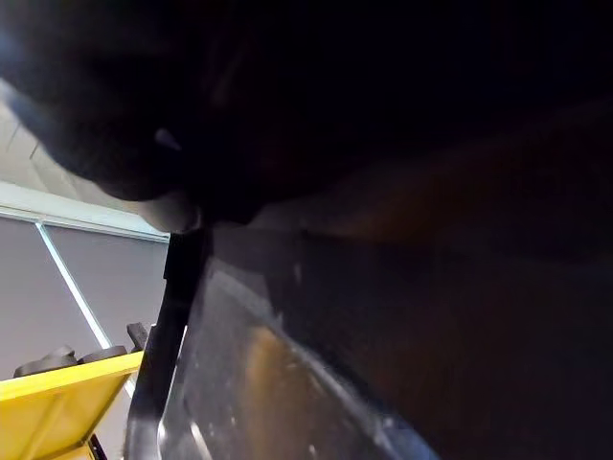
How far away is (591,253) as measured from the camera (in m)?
0.10

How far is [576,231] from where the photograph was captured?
0.11 metres

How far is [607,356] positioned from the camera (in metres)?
0.10

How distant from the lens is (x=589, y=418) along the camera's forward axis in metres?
0.10

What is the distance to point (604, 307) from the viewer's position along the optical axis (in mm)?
100

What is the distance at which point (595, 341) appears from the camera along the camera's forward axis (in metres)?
0.10

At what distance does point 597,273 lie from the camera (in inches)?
3.98

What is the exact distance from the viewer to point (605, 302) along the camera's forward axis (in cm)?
10.0
